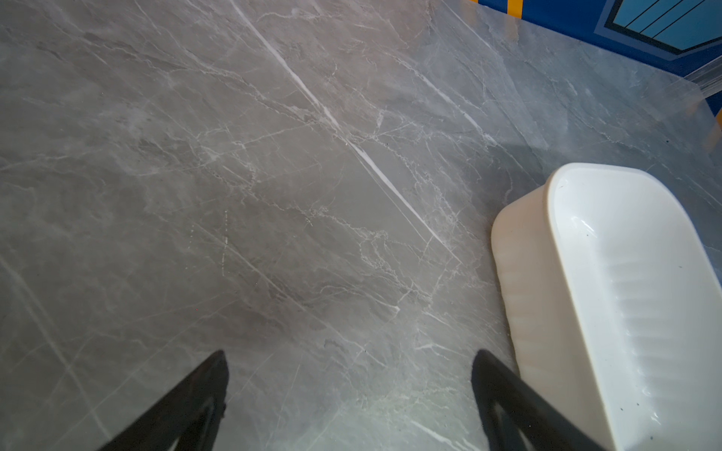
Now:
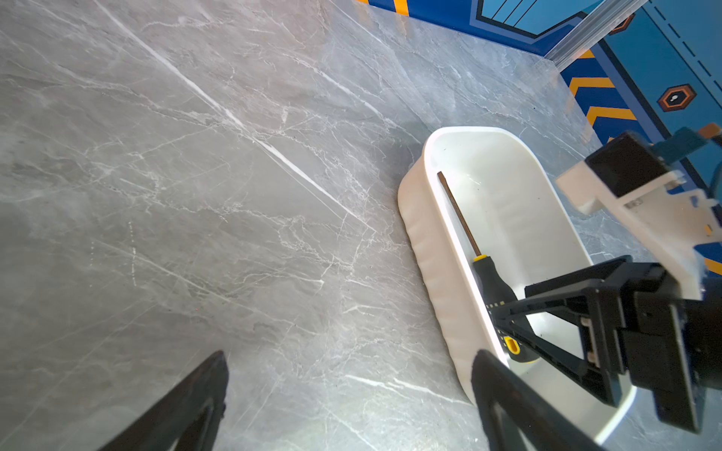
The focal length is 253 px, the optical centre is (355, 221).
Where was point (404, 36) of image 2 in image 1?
[516, 42]
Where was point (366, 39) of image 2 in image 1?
[474, 42]
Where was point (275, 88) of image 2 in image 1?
[374, 89]
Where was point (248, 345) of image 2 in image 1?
[317, 362]
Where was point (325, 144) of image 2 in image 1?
[417, 156]
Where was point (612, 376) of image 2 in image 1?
out of view
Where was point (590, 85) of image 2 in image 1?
out of view
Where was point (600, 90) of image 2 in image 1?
out of view
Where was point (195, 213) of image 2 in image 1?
[284, 211]
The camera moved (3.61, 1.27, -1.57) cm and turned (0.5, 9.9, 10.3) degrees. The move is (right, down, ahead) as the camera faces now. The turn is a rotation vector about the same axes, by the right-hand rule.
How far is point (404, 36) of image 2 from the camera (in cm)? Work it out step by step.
Same point in image 1: (516, 42)
Lens distortion: small, but non-square pixels can throw off triangulation
Depth by eye ≈ 38.5 cm
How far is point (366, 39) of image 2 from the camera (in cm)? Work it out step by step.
Same point in image 1: (474, 42)
Lens distortion: small, but non-square pixels can throw off triangulation
Depth by eye ≈ 34.5 cm
